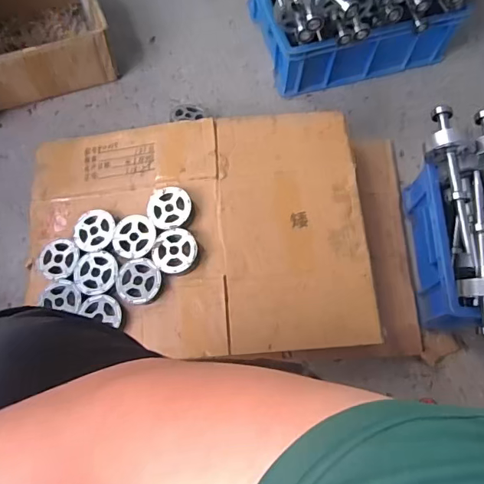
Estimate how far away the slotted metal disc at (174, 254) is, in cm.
80.0
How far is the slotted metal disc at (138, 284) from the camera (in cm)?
79.4
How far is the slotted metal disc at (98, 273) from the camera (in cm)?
81.3
